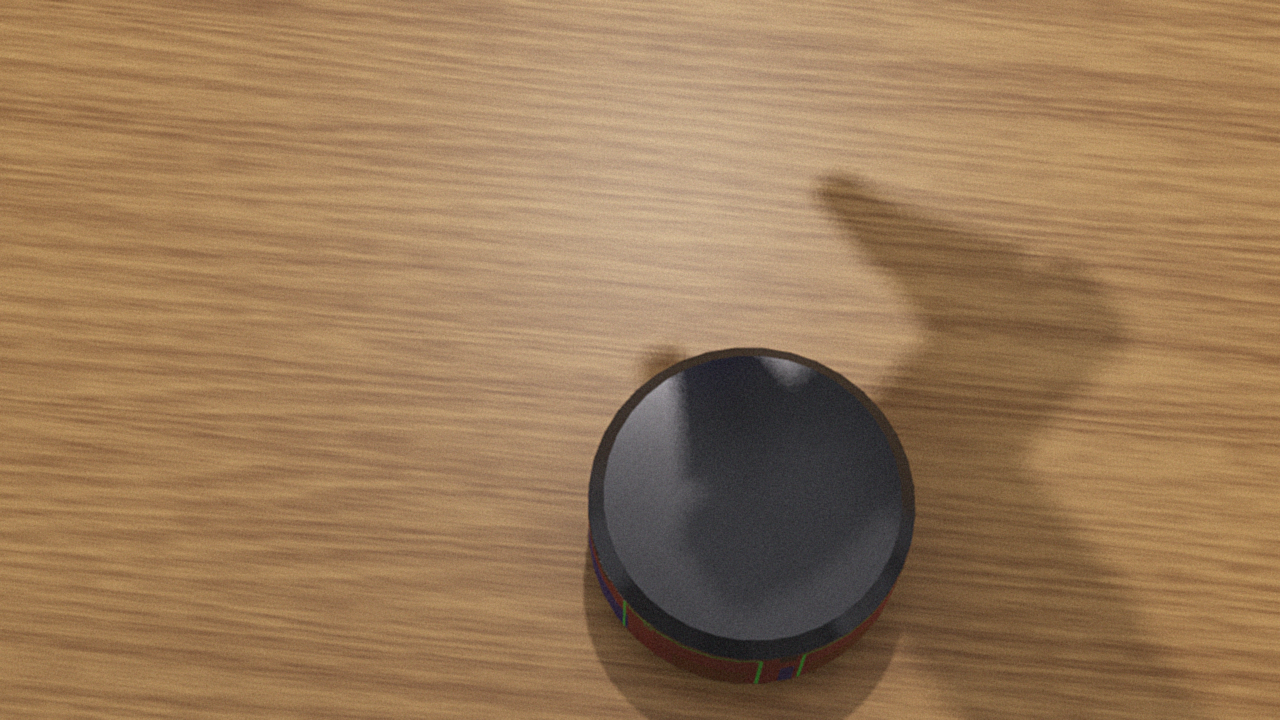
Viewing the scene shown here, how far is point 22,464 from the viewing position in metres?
0.613

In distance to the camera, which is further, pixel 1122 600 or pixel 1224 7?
pixel 1224 7

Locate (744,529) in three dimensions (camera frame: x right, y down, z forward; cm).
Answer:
(2.7, 4.3, 57.2)

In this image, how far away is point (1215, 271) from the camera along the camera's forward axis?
638 millimetres

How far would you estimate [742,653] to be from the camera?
56.3cm

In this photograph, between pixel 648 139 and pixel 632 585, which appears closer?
pixel 632 585

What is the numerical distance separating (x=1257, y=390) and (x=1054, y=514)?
70 mm

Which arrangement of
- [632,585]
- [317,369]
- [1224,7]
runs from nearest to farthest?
1. [632,585]
2. [317,369]
3. [1224,7]

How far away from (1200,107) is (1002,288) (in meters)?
0.085

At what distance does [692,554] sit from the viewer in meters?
0.569

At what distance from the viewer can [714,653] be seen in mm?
564

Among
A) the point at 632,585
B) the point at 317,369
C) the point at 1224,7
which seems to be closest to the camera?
the point at 632,585

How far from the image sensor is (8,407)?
619 millimetres

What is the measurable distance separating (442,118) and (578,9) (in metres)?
0.054

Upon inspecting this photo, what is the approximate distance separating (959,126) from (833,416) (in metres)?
0.117

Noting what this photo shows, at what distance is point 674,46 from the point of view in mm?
662

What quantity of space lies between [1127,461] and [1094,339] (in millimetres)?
37

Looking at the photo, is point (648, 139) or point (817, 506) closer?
point (817, 506)

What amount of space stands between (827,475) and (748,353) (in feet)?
0.130

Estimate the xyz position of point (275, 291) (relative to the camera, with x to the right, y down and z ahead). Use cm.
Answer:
(-10.3, -1.9, 63.2)

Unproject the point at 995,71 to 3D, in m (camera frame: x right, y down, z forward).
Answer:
(0.105, -0.085, 0.661)

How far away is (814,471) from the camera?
1.896 feet

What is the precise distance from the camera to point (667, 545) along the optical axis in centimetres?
57.0
